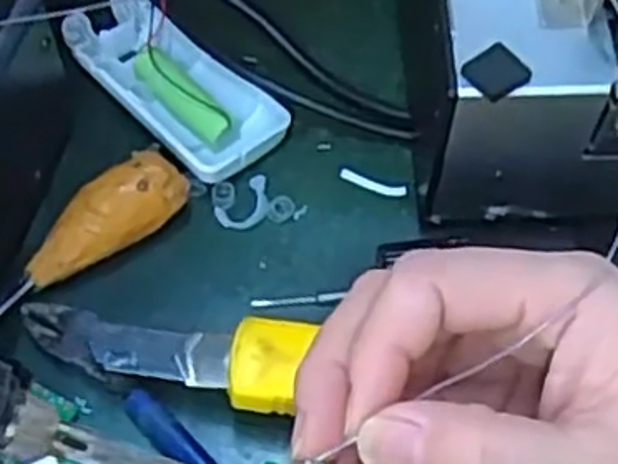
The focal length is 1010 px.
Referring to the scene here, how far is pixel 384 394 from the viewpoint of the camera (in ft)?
0.811

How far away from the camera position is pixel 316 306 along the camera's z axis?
1.127 ft

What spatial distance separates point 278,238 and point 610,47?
13.2 centimetres

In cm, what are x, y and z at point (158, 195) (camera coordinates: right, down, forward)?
(-5.3, -1.3, 35.5)

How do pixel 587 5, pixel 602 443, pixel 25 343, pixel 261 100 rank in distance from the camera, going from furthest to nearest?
pixel 261 100
pixel 25 343
pixel 587 5
pixel 602 443

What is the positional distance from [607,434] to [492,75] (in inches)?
4.45

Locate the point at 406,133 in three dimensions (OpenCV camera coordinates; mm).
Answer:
(37, -37, 388)

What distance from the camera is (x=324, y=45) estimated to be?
409mm

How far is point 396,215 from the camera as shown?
0.376 metres

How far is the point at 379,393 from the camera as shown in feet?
0.810

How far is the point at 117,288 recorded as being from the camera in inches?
14.13

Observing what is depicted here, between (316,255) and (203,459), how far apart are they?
0.087 metres

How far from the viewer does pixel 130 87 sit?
1.273ft

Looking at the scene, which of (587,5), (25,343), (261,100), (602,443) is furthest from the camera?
(261,100)

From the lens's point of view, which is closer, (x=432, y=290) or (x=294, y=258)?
(x=432, y=290)

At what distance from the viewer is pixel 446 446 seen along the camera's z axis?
0.768 ft

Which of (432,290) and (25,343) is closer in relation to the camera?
(432,290)

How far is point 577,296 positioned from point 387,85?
17.2 centimetres

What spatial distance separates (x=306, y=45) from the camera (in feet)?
1.335

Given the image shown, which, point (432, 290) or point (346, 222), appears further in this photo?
point (346, 222)

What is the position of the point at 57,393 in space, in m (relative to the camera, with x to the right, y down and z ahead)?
(-0.085, 0.054, 0.335)

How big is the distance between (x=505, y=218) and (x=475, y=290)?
122 mm

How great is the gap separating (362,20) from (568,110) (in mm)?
133
